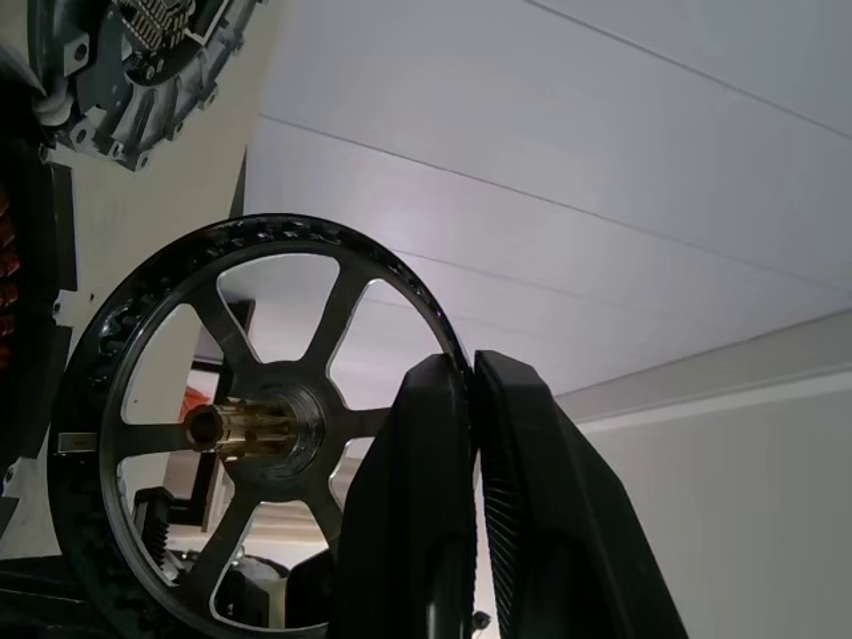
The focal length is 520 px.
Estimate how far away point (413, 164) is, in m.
1.02
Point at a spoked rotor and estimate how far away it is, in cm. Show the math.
Pixel: (285, 425)
Edge pixels: (80, 343), (329, 482)
Apparent size = sqrt((329 - 80)^2 + (482 - 343)^2) = 285 px
Actual size ≈ 5.3 cm
Distance from the camera = focal length * actual size / apparent size = 520 * 5.3 / 285 = 9.7 cm
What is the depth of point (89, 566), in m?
0.09
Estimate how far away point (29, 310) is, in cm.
12.2
